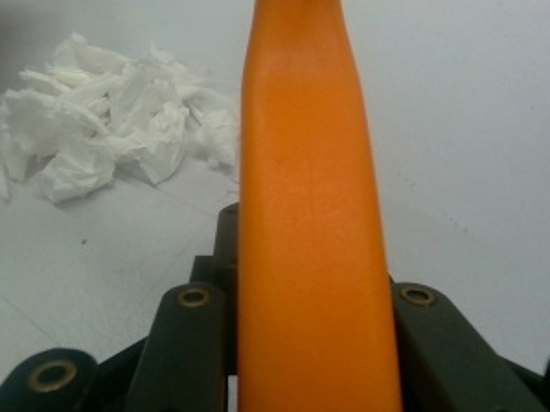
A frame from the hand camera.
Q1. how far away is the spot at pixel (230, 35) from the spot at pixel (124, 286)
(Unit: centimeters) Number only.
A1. 21.5

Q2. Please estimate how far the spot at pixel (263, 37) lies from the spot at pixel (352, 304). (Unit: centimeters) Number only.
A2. 6.5

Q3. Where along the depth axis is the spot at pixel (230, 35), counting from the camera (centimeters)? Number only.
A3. 31.3

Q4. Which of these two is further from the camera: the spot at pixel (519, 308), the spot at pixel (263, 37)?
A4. spot at pixel (519, 308)

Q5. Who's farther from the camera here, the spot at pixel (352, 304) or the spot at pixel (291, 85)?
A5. spot at pixel (291, 85)

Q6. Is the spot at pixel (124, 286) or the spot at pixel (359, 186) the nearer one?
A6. spot at pixel (359, 186)

